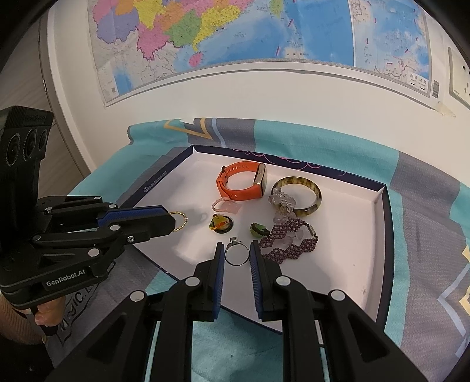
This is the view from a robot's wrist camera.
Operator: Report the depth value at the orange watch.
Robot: Roughly 207 millimetres
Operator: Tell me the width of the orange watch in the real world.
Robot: Roughly 62 millimetres
